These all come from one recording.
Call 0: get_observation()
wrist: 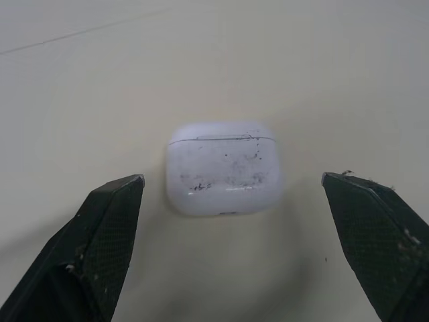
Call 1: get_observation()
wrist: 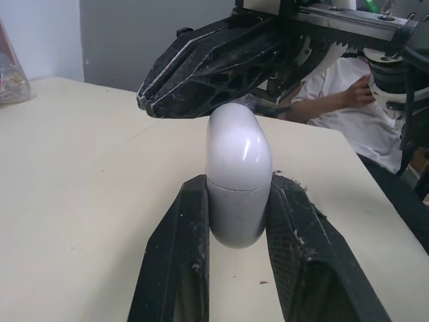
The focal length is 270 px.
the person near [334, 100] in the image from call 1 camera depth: 93.6 cm.
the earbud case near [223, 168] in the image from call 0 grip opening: 4.6 cm.
